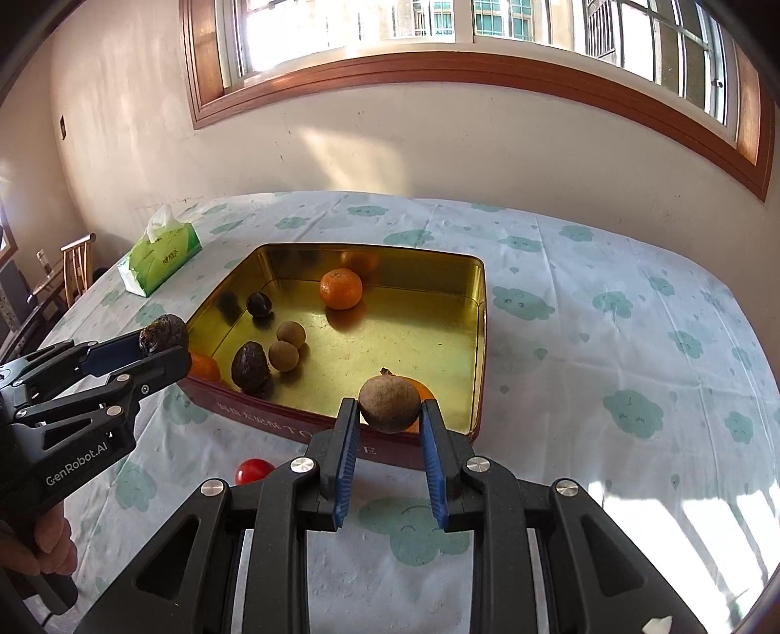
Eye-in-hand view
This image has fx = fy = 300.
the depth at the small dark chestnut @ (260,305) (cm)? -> 27.7 cm
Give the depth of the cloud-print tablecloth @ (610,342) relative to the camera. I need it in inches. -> 9.2 in
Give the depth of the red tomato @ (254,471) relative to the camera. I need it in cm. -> 15.2 cm
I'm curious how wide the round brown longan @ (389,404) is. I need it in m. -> 0.024 m
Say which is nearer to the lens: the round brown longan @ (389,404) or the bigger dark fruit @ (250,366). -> the round brown longan
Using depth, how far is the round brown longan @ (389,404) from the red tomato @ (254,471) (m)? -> 0.106 m
